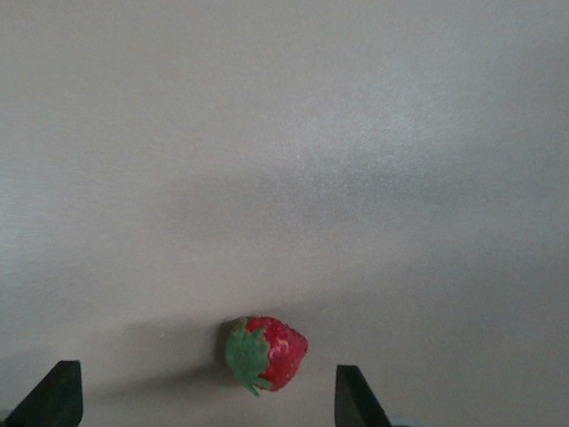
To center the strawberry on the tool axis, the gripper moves 2 cm right and 1 cm up.
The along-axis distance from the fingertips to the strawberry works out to 2 cm.
